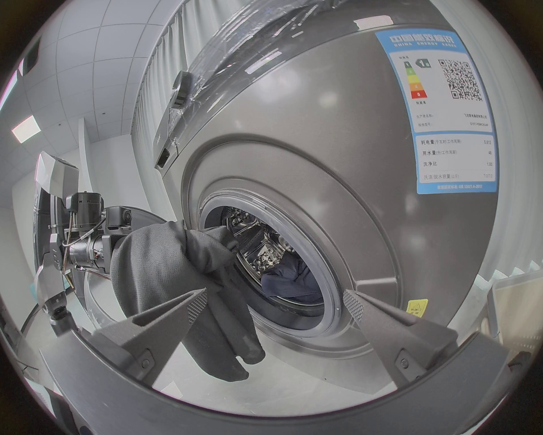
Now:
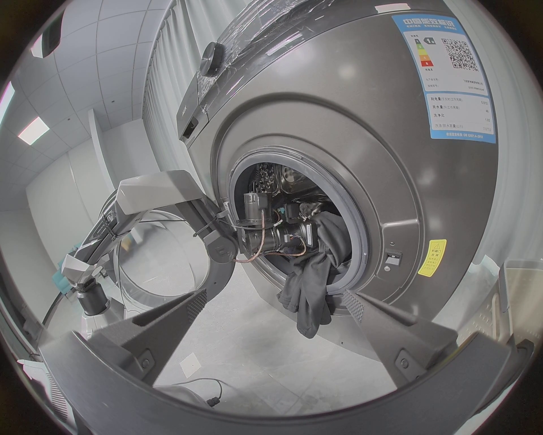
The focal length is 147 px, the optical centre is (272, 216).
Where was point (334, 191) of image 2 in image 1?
[301, 246]
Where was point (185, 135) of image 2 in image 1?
[159, 164]
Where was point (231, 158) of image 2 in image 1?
[200, 196]
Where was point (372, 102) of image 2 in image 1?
[344, 147]
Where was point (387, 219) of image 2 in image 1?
[361, 277]
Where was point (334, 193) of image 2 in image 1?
[300, 247]
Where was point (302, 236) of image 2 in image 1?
moved
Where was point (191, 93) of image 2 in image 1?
[164, 122]
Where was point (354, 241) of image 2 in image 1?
[325, 296]
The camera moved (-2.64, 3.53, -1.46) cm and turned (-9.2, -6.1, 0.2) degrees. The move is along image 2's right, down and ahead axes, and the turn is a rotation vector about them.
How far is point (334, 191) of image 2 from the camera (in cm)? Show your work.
Same point in image 1: (301, 246)
Lens distortion: small
Without the rotation = (301, 246) rotated by (9.2, 6.1, -0.2) degrees = (317, 222)
Shift in y = 222 − 191 = 31 px
Pixels from centre = 222 − 216 = 6 px
Depth = (focal length × move down − pixels from centre × move ahead) / shift = (147 × 3.53 − 6 × (-1.46)) / 31 = (518.91 − (-8.76)) / 31 = 527.67 / 31 = 17.0 cm
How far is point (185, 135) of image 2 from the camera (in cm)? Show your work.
Same point in image 1: (159, 164)
Lens distortion: too large to triangulate
Depth by eye ≈ 34.7 cm
